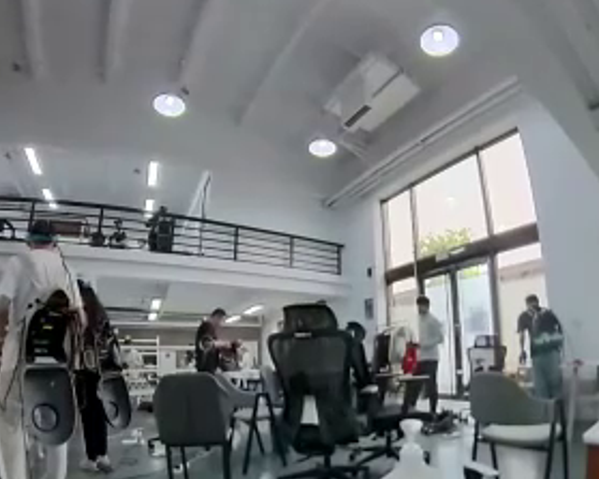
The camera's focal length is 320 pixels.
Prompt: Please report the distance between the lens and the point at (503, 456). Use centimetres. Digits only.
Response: 189.4

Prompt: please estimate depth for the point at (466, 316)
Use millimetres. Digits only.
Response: 4878

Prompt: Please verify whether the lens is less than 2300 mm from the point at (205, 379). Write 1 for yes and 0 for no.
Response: 1

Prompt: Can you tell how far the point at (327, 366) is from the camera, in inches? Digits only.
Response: 66.0

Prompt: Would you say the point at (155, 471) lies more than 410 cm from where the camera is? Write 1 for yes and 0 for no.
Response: 0

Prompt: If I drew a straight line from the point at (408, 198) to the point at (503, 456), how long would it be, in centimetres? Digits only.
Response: 543.7

